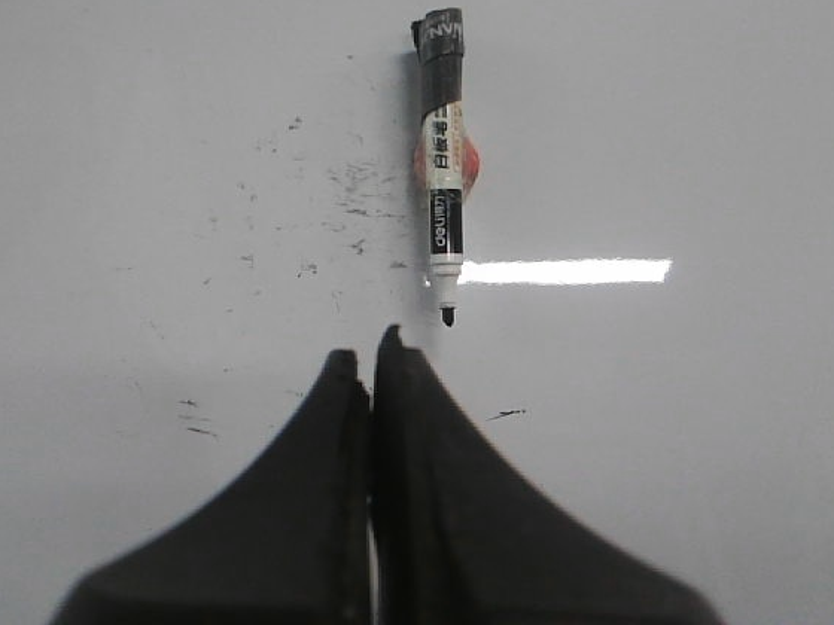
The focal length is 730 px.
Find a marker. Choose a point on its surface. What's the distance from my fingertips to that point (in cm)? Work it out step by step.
Where the fingertips would meet: pixel (376, 446), depth ≈ 11.6 cm
Marker: pixel (440, 33), depth ≈ 31.6 cm
Ahead = object depth - fingertip depth = 31.6 - 11.6 = 20.0 cm
Right of the fingertips ≈ 2.7 cm
Down from the fingertips ≈ -12.1 cm
Straight-line distance = √(ahead² + right² + down²) = √(20.0² + 2.7² + (-12.1)²) = 23.5 cm
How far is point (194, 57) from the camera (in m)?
0.344
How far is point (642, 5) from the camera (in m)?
0.347
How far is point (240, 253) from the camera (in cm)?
33.5
